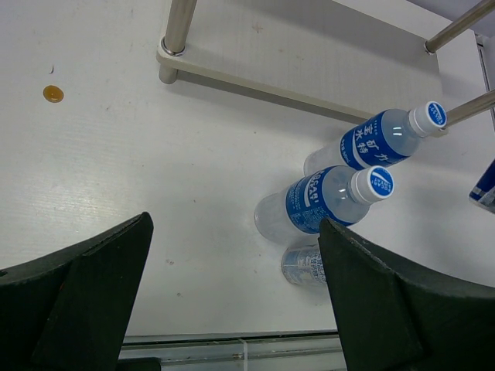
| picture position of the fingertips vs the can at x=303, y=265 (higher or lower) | higher |
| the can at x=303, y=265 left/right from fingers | 7.5 centimeters right |
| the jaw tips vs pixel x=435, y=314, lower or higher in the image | higher |
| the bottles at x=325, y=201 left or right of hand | right |
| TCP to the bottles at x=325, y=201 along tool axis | 9.1 centimeters |
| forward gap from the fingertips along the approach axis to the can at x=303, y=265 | 8.3 centimeters |
